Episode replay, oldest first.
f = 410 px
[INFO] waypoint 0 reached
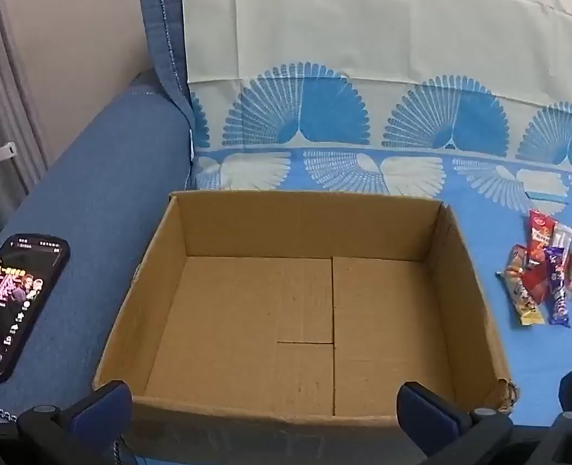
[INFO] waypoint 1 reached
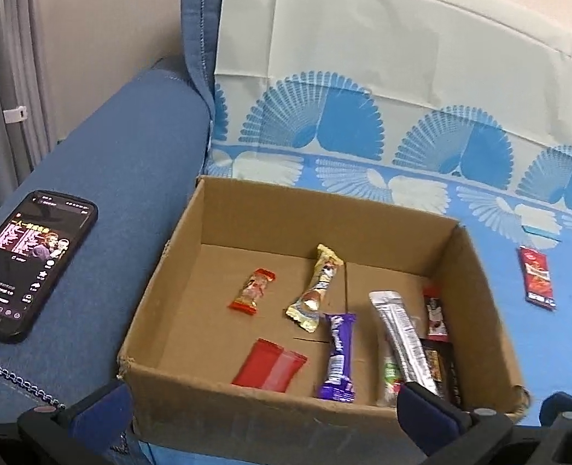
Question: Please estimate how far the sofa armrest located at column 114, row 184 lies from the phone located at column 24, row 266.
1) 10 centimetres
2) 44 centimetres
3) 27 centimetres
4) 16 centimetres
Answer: 4) 16 centimetres

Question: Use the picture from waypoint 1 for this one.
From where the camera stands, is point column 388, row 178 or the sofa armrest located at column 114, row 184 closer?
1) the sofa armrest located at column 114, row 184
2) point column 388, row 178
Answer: 1) the sofa armrest located at column 114, row 184

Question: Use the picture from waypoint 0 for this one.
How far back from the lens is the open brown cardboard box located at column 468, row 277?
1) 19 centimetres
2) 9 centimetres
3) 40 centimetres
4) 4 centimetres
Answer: 3) 40 centimetres

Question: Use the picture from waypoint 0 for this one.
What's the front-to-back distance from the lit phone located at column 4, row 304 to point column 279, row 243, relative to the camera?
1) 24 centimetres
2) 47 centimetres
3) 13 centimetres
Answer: 1) 24 centimetres

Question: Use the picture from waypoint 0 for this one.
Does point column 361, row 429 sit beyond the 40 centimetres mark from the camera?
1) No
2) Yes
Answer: 1) No

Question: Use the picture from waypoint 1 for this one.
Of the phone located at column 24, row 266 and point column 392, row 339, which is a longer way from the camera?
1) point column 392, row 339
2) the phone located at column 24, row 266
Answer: 1) point column 392, row 339

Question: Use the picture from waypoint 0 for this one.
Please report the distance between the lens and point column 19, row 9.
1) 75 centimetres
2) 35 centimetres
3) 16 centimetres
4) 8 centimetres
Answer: 1) 75 centimetres

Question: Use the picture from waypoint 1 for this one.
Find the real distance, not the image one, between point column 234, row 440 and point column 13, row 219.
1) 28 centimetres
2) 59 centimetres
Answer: 1) 28 centimetres

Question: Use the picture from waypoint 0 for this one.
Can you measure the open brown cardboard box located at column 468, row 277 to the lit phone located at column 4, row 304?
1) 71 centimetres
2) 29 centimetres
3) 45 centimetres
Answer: 3) 45 centimetres

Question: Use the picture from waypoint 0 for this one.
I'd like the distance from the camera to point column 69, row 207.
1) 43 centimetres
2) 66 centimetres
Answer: 1) 43 centimetres

